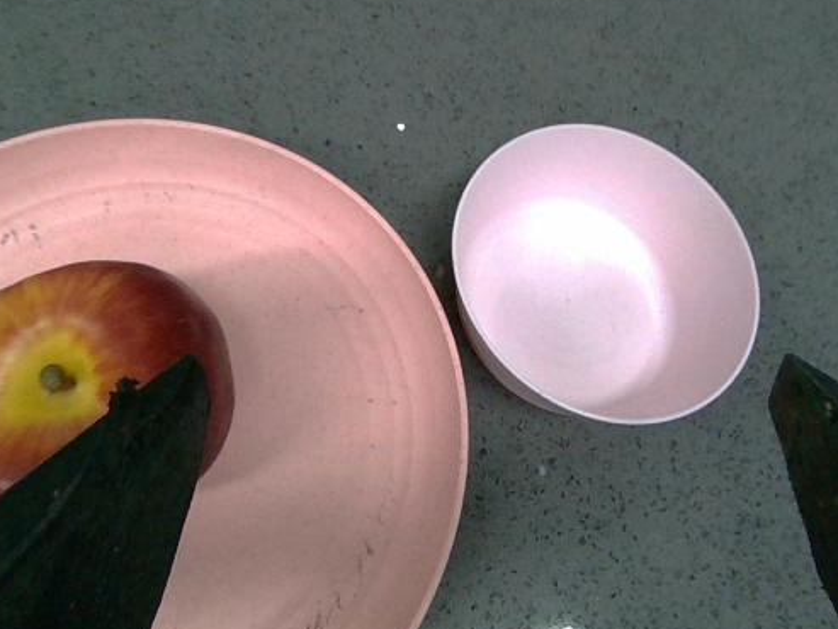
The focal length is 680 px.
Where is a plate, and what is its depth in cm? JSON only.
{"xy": [325, 514], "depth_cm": 23.2}
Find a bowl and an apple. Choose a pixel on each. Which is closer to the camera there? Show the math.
Bowl: pixel (604, 262), depth ≈ 29.8 cm
Apple: pixel (22, 373), depth ≈ 16.6 cm
Depths: 16.6 < 29.8
Closer to the camera: apple
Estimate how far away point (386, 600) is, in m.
0.216
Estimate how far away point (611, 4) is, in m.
0.385
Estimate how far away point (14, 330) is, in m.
0.169
